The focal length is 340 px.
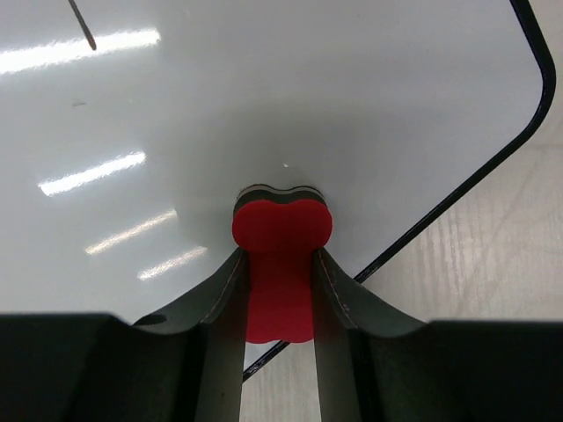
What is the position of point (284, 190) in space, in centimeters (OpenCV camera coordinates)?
(0.1, -1.1, 15.2)

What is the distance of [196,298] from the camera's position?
0.090m

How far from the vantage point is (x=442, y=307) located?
0.190 meters

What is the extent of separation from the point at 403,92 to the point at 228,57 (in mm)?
81

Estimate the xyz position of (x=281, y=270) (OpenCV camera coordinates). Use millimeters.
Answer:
(0, 23, 144)

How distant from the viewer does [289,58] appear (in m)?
0.142

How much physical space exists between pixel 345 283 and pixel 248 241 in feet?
0.161

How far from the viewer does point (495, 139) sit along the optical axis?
0.174 meters

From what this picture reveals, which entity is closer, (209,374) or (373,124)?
(209,374)

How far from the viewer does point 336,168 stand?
16.5cm

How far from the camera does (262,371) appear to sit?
0.716 feet

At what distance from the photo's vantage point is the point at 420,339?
36 mm

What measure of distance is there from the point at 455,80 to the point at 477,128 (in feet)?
0.092

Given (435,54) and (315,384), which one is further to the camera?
(315,384)

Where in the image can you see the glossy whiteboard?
(264, 106)

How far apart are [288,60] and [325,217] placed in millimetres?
67

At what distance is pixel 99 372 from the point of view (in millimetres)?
33

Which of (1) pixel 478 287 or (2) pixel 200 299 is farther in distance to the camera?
(1) pixel 478 287
